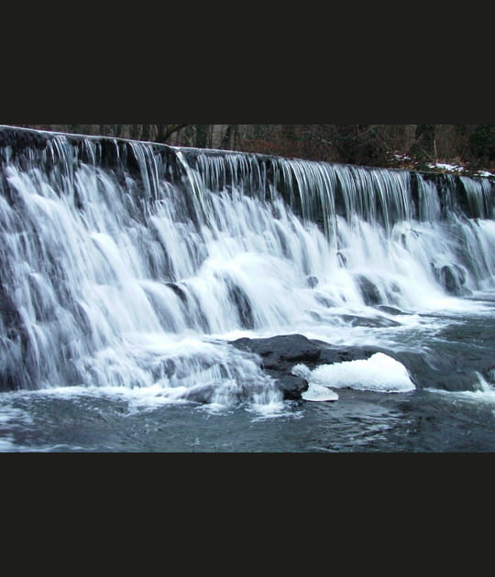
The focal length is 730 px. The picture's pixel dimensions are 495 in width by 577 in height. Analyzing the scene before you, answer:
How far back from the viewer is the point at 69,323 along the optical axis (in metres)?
8.66

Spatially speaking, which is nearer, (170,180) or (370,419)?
(370,419)

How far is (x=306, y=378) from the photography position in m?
8.09

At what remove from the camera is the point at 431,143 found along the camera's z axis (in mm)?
24109

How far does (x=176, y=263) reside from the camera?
10.7 m

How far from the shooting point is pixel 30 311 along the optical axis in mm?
8508

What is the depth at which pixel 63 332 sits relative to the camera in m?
8.54

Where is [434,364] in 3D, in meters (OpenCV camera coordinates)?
(2.25, 0.91, 8.76)

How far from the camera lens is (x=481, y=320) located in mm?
11719

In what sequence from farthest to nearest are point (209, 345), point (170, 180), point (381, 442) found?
point (170, 180)
point (209, 345)
point (381, 442)

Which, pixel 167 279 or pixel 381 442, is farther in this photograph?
pixel 167 279

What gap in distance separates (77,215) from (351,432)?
5059mm

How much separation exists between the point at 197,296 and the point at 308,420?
364cm

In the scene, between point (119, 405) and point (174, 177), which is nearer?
point (119, 405)

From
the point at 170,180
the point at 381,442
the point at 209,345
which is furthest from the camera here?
the point at 170,180

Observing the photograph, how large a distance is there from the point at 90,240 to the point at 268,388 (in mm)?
3568

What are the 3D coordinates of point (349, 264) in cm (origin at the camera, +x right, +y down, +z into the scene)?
(190, -45, 1359)

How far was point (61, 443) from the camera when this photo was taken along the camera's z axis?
6.32 meters

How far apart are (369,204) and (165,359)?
7661 millimetres

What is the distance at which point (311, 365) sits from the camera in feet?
27.2

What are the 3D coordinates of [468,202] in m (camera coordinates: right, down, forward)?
(5.13, -1.99, 16.94)

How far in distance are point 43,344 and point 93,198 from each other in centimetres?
275

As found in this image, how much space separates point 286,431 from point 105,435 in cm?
164
